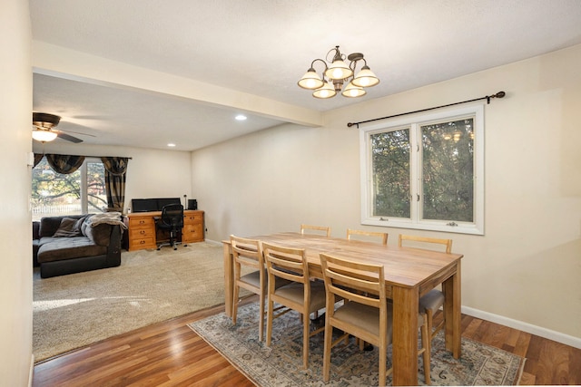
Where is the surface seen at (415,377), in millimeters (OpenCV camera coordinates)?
(685, 1011, 1522)

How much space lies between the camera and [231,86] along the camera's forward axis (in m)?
3.04

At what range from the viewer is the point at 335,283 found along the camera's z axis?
1.87 metres

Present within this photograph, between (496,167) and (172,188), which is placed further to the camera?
(172,188)

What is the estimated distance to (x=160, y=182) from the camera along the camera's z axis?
702 centimetres

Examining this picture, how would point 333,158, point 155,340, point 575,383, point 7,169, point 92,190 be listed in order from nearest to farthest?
1. point 7,169
2. point 575,383
3. point 155,340
4. point 333,158
5. point 92,190

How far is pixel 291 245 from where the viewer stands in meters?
2.64

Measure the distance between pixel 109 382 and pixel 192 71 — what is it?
2561mm

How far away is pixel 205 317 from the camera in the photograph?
2.83 metres

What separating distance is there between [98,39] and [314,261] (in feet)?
7.49

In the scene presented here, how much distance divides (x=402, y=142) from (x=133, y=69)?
2907 millimetres

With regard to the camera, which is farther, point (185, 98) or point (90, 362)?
point (185, 98)

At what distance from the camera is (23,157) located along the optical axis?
60.0 inches

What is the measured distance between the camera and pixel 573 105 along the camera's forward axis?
226cm

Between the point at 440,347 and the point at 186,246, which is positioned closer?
the point at 440,347

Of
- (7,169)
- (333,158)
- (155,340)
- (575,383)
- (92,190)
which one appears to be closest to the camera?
(7,169)

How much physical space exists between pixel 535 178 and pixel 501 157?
318mm

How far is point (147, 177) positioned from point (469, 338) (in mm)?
6927

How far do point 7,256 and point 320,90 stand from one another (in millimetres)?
1972

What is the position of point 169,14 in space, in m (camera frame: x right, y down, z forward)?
(-0.78, -1.14, 1.78)

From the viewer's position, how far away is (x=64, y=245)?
14.4ft

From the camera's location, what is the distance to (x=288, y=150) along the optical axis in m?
4.64

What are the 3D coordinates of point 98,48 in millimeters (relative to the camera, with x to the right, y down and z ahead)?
(-1509, -1141, 2182)
